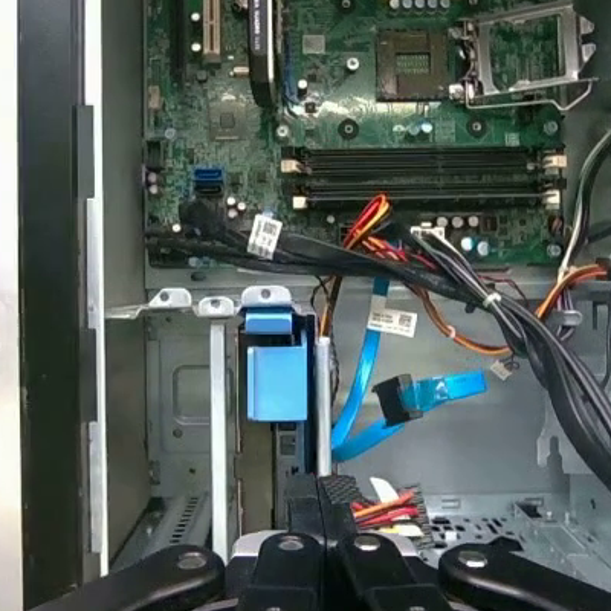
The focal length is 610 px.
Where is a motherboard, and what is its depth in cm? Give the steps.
Location: (352, 49)
Opposite edges: (148, 79), (563, 82)
Size in pixels = √((563 − 148)² + (82 − 79)²) = 415 px
Actual size ≈ 23.5 cm
Depth = focal length × actual size / size in pixels = 610 × 23.5 / 415 = 34.5 cm
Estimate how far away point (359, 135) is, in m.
0.356
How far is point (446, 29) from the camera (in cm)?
35.5
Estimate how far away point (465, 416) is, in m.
0.369
